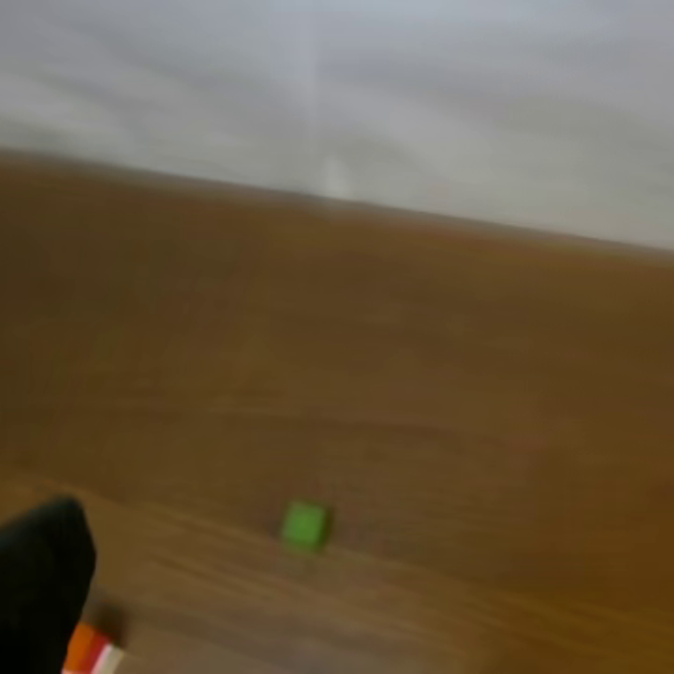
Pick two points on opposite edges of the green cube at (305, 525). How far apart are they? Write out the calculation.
Real span ≈ 3.4 cm
Opposite edges: (283, 520), (327, 531)
Span in the image = √((327 - 283)² + (531 - 520)²) = 45 px
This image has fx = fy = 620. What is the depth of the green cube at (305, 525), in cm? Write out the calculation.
Depth = focal length · real span / span in the image = 620 · 3.4 / 45 = 46.8 cm
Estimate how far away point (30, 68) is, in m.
0.668
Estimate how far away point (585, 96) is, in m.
0.537
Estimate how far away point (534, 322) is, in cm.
59.1
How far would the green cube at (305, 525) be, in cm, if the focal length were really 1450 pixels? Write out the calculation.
Depth = focal length · real span / span in the image = 1450 · 3.4 / 45 = 109.6 cm
